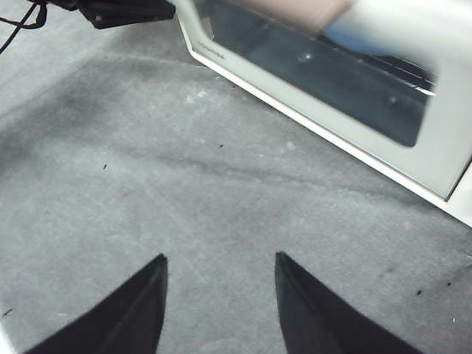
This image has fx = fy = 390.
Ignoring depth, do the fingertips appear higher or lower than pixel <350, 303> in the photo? Higher
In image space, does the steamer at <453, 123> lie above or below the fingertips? Above
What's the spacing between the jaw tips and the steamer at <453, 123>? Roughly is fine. Approx. 19 cm
